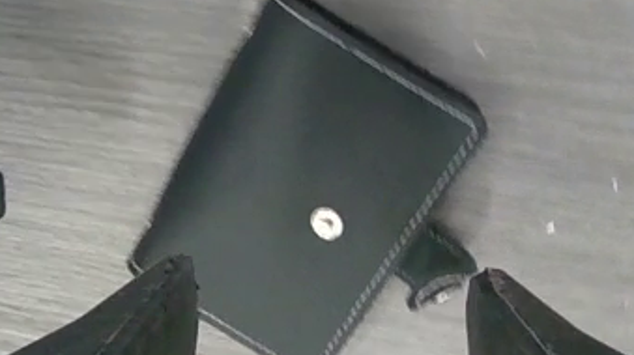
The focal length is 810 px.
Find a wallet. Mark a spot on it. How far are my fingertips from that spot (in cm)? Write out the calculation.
Where the fingertips would meet: at (330, 287), depth ≈ 14.9 cm
Wallet: at (333, 141), depth ≈ 24.2 cm
Ahead = object depth - fingertip depth = 24.2 - 14.9 = 9.3 cm
Right of the fingertips ≈ -0.1 cm
Down from the fingertips ≈ -3.3 cm
Distance = sqrt(ahead^2 + right^2 + down^2) = sqrt(9.3^2 + (-0.1)^2 + (-3.3)^2) = 9.9 cm
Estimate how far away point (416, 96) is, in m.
0.233
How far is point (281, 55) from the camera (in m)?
0.239
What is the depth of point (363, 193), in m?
0.243
